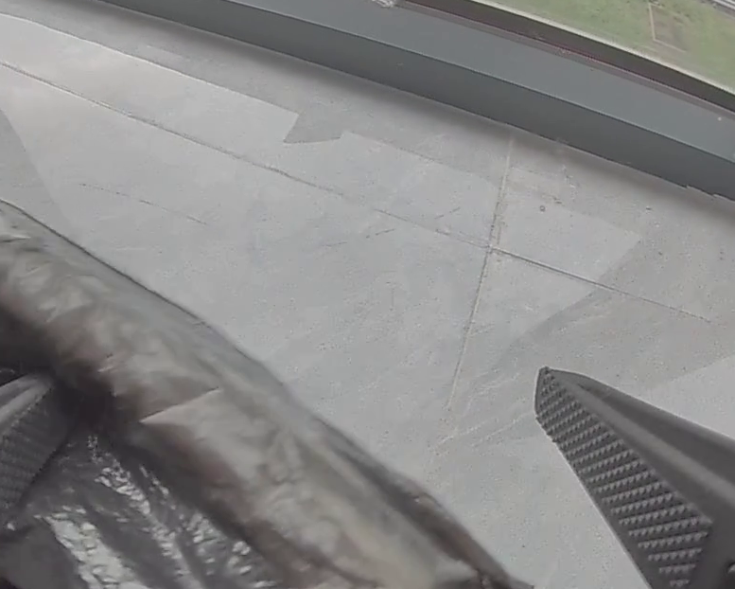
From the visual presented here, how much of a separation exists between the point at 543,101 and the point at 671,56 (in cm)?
15.3

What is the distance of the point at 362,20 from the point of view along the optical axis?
36.2 centimetres

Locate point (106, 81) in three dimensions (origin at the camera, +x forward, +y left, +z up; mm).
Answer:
(362, 230, 176)

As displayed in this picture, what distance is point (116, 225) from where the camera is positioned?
12.56 inches

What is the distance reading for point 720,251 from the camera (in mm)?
363

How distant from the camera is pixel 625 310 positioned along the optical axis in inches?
13.34

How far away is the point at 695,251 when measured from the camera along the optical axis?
0.361 metres

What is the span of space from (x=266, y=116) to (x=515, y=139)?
0.671ft

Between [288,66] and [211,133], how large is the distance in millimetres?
96

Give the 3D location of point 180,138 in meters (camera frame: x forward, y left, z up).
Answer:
(0.350, 0.146, 0.116)

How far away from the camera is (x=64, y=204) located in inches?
12.54

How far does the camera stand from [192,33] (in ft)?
1.288

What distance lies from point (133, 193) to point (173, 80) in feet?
0.386

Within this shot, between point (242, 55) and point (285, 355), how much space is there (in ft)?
0.874

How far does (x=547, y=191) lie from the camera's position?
0.368 meters

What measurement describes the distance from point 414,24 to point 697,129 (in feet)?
0.829

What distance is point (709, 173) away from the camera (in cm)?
36.2

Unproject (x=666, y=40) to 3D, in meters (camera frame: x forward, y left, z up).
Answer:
(0.366, -0.276, 0.203)
